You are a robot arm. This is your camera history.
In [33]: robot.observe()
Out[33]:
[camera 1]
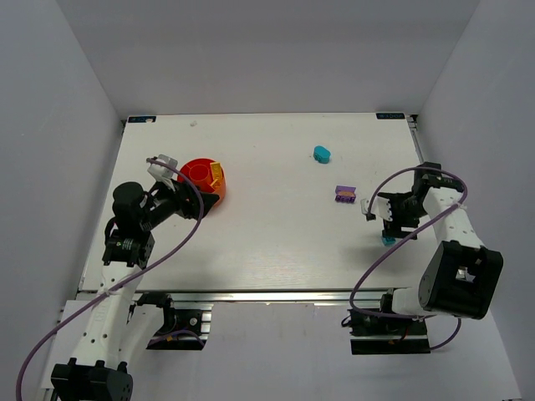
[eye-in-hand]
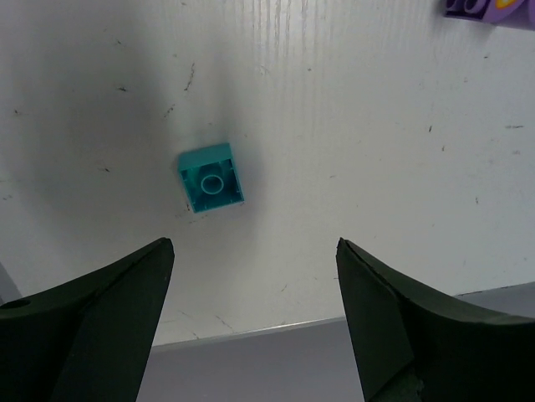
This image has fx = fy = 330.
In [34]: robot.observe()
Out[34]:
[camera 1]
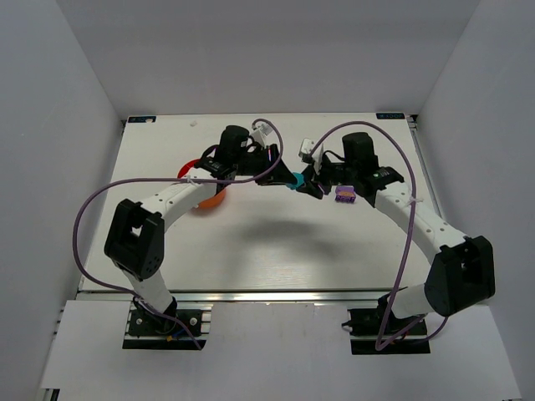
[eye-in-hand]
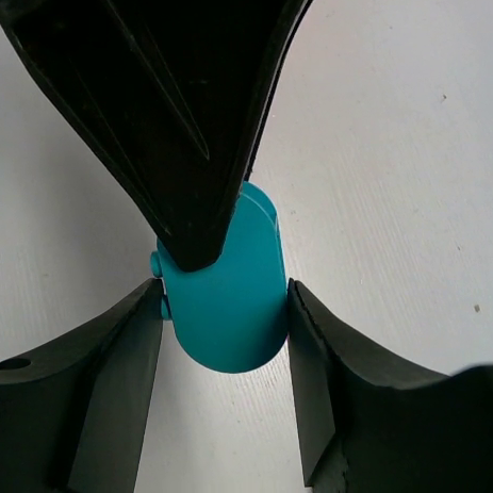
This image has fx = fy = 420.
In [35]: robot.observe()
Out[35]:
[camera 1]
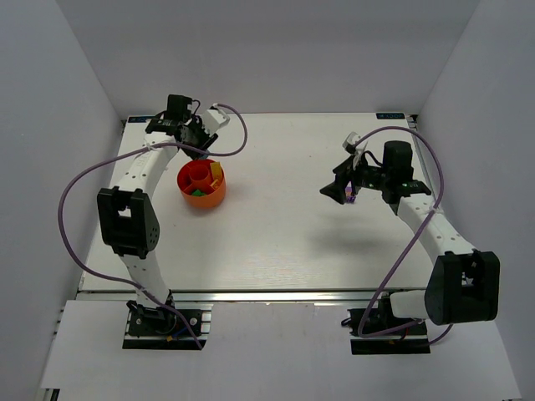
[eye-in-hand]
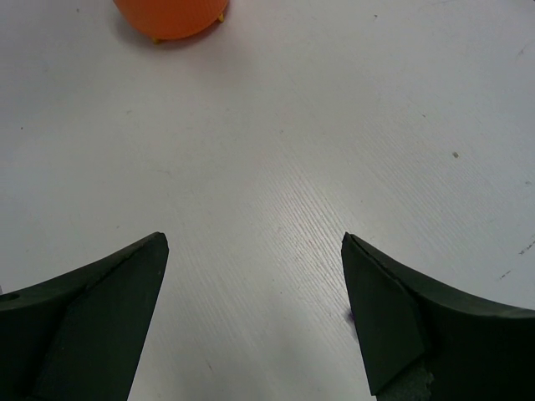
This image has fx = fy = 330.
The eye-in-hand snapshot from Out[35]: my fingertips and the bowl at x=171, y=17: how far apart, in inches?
Roughly 13.3 in.
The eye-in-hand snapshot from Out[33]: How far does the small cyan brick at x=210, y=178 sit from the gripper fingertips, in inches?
Around 2.5 in to the small cyan brick at x=210, y=178.
